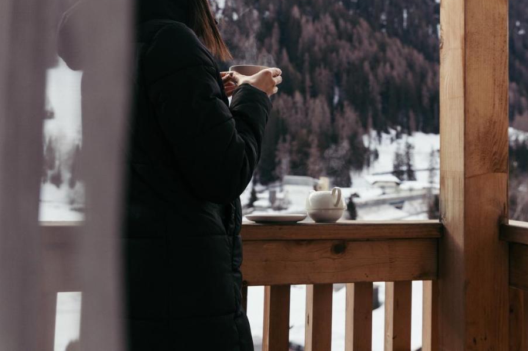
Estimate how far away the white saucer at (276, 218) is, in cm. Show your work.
Opposite edges: (246, 217), (305, 218)
Actual size ≈ 17.2 cm
Size in the image = √((305 - 246)² + (218 - 217)²) = 59 px
Focal length ≈ 600 px
Distance from the camera = focal length × actual size / size in the image = 600 × 17.2 / 59 = 174.9 cm
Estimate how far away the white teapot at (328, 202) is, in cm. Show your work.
Opposite edges: (306, 205), (345, 205)
Actual size ≈ 11.9 cm
Size in the image = 345 - 306 = 39 px
Distance from the camera = focal length × actual size / size in the image = 600 × 11.9 / 39 = 183.1 cm
